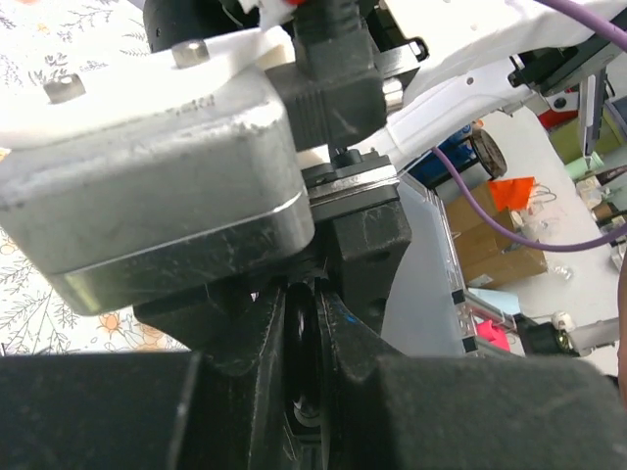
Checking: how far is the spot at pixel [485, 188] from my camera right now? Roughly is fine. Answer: 231 centimetres, roughly.
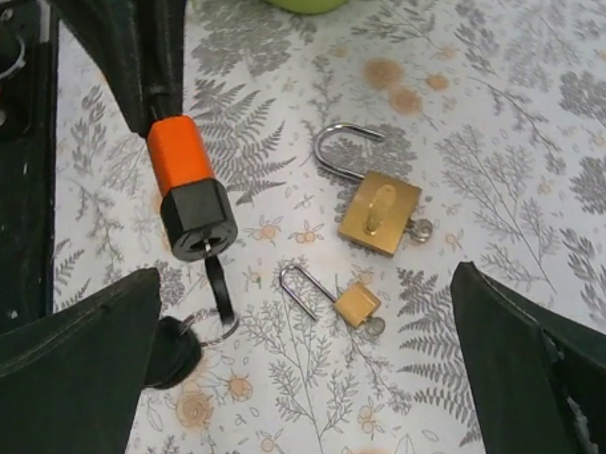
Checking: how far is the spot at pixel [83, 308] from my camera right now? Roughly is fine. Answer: 11 centimetres, roughly.
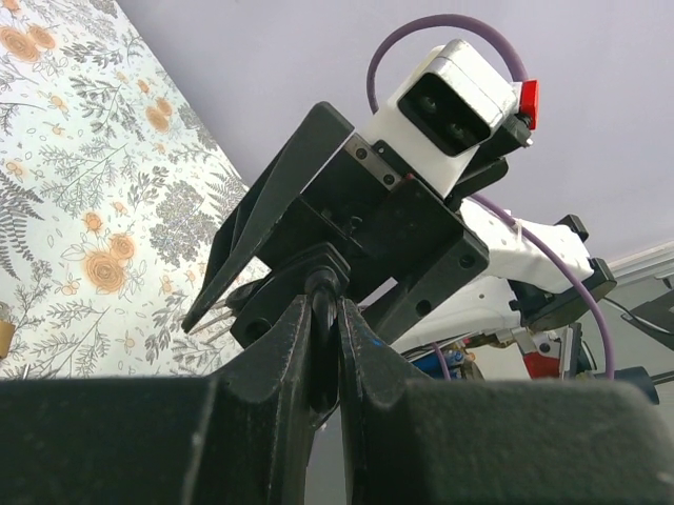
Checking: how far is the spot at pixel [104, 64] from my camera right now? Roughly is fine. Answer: 54 centimetres, roughly.
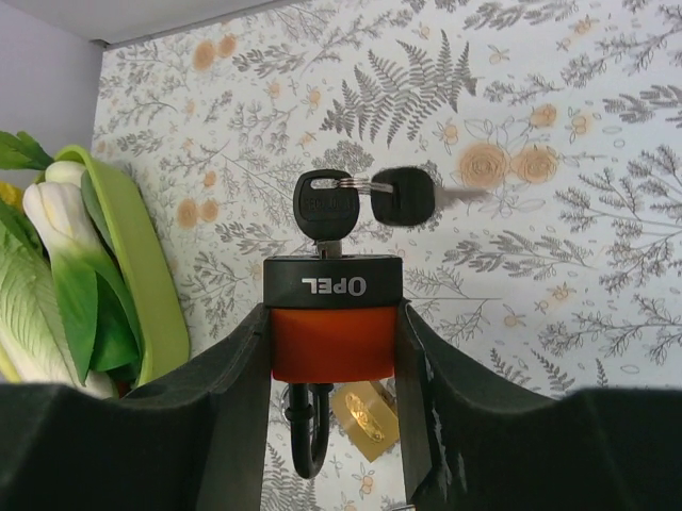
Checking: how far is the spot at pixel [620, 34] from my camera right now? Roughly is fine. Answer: 30 centimetres, roughly.
